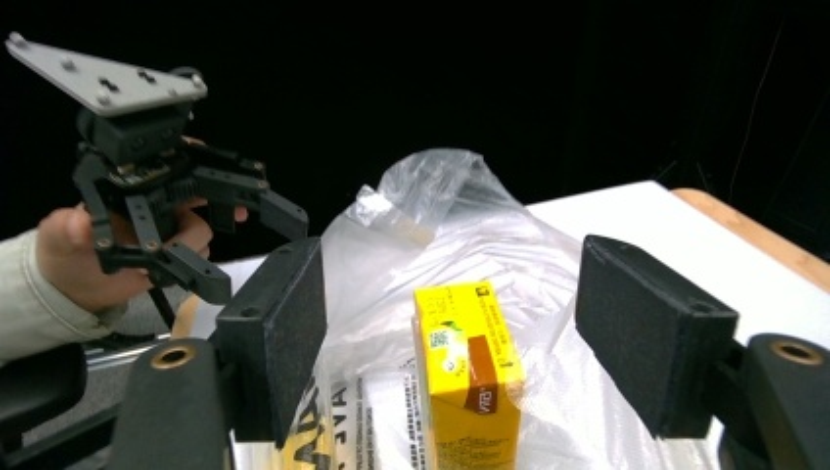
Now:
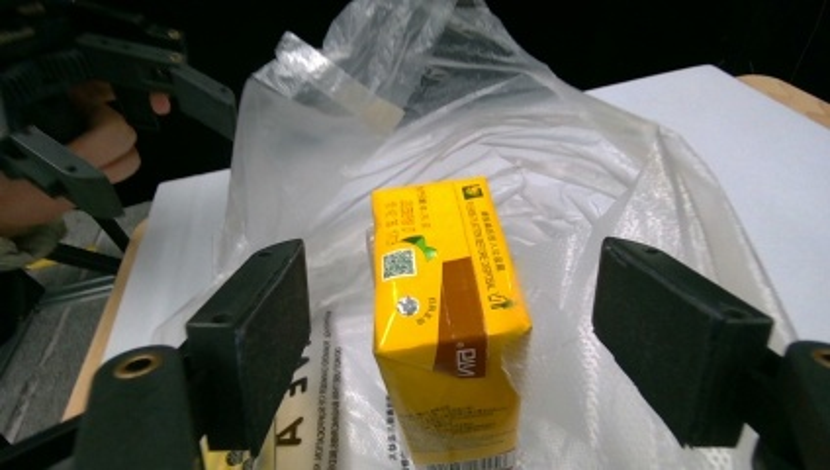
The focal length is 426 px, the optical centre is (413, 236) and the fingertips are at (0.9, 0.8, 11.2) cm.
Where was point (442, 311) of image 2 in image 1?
[470, 368]
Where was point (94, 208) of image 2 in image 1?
[218, 295]
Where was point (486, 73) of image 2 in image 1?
[488, 209]
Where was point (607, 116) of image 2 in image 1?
[567, 242]
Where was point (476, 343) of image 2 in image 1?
[492, 388]
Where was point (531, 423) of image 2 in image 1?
[525, 455]
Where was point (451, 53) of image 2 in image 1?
[465, 195]
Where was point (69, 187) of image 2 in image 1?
[200, 283]
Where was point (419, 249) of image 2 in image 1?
[452, 330]
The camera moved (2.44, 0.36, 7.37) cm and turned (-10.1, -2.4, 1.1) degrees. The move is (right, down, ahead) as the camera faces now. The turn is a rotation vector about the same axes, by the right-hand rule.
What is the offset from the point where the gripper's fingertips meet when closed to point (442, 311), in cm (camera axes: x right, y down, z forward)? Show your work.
Match in image 1: (470, 368)
Lens distortion: small
With the camera's turn undone = (470, 368) rotated by (10.1, 2.4, -1.1) degrees = (488, 289)
Disparity in x = 488 − 442 = 46 px
Pixels from centre = 488 − 413 = 75 px
Depth = (focal length × move right − pixels from centre × move ahead) / disparity = (426 × 2.44 − 75 × 7.37) / 46 = (1039.44 − 552.75) / 46 = 486.69 / 46 = 10.6 cm
Right of the camera = (x − centre x) × depth / focal length = (442 − 413) × 10.6 / 426 = 0.7 cm
Down from the camera = (y − centre y) × depth / focal length = (311 − 236) × 10.6 / 426 = 1.9 cm
Offset = (right, down, depth) − fingertips = (0.7, 1.9, 10.6) − (0.9, 0.8, 11.2) = (-0.2, 1.1, -0.6) cm
Between the fingers? yes
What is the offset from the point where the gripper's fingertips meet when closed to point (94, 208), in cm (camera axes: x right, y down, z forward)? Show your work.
Match in image 1: (218, 295)
Lens distortion: small
With the camera's turn undone = (218, 295) rotated by (10.1, 2.4, -1.1) degrees = (241, 223)
Disparity in x = 241 − 94 = 147 px
Pixels from centre = 241 − 413 = -172 px
Depth = (focal length × move right − pixels from centre × move ahead) / disparity = (426 × 2.44 − (-172) × 7.37) / 147 = (1039.44 − (-1267.64)) / 147 = 2307.08 / 147 = 15.7 cm
Right of the camera ≈ -11.9 cm
Down from the camera ≈ -1.1 cm
Offset = (right, down, depth) − fingertips = (-11.9, -1.1, 15.7) − (0.9, 0.8, 11.2) = (-12.8, -1.9, 4.5) cm
Between the fingers? no
